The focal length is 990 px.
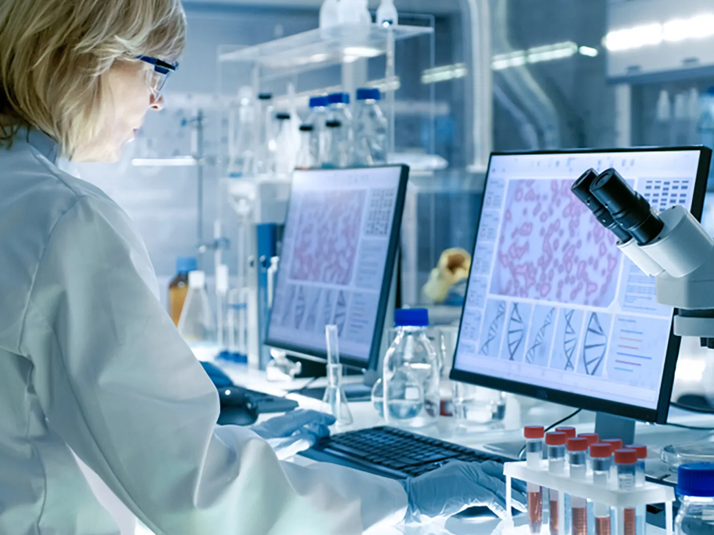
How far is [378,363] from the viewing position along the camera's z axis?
6.20 feet

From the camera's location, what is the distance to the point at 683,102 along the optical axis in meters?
4.72

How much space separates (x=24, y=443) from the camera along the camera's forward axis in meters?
1.01

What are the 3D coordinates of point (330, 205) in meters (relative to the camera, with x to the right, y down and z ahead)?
(-0.05, -0.13, 2.06)

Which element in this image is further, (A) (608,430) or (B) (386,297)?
(B) (386,297)

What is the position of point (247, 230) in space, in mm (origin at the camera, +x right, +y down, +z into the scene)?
(-351, -118, 3179)

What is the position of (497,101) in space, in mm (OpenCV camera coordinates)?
(753, -893, 5317)

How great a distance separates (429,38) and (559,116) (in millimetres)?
1050

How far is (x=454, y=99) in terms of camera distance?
5.78 meters

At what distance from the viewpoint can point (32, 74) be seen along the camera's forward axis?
1.05 meters

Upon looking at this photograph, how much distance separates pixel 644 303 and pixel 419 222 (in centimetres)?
404

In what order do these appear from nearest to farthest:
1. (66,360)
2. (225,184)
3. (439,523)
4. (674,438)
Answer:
1. (66,360)
2. (439,523)
3. (674,438)
4. (225,184)

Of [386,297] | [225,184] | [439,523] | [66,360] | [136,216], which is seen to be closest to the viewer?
[66,360]

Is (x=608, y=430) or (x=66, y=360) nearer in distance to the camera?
(x=66, y=360)

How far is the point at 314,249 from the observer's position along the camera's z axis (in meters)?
2.07

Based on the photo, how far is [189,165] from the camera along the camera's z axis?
5.03 meters

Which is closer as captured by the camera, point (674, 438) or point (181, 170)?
point (674, 438)

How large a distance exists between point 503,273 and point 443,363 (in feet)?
1.41

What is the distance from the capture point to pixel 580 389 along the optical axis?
1314mm

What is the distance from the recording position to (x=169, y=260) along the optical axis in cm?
533

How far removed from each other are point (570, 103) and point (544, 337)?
4.06 meters

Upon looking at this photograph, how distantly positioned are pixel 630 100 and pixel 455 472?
13.8 ft

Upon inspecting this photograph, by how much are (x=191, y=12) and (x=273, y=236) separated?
3485 mm
